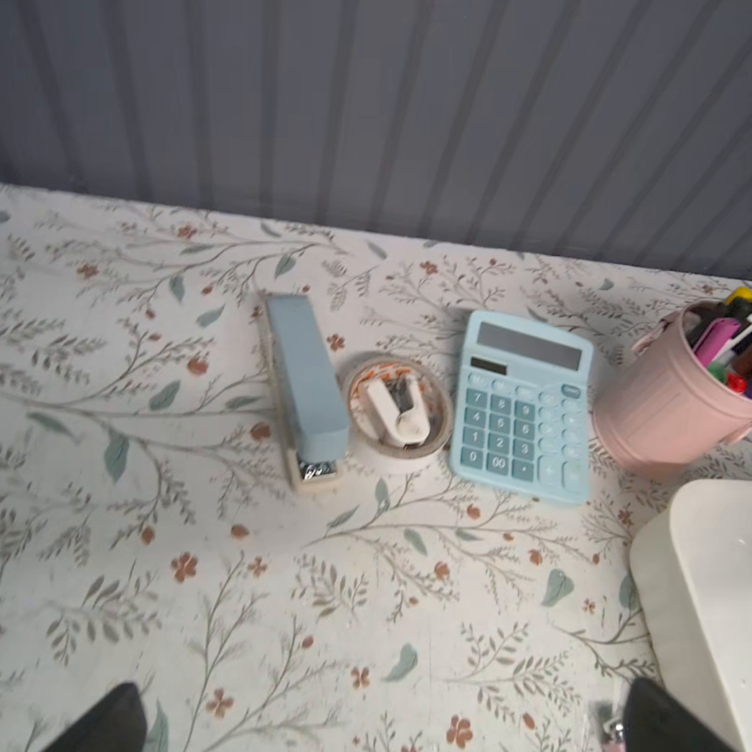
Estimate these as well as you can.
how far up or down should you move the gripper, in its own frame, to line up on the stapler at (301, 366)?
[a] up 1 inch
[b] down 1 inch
[b]
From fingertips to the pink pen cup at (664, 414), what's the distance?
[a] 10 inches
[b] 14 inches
[b]
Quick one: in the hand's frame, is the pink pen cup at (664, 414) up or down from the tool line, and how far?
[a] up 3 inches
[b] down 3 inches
[b]
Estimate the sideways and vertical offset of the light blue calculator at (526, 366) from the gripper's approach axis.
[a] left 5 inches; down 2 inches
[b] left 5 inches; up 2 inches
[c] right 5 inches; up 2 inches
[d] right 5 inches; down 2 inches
[d]
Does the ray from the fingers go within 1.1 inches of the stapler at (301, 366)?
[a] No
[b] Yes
[a]
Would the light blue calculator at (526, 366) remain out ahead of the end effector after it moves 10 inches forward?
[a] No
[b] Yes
[b]
